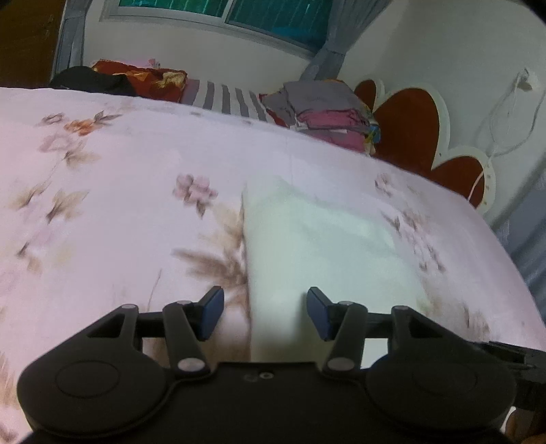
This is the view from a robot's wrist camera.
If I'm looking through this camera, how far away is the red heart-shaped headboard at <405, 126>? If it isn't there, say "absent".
approx. 1268 millimetres

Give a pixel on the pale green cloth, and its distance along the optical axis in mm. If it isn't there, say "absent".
<324, 246>, 220 millimetres

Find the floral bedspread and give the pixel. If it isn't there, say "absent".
<102, 204>

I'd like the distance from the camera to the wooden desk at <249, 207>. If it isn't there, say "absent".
absent

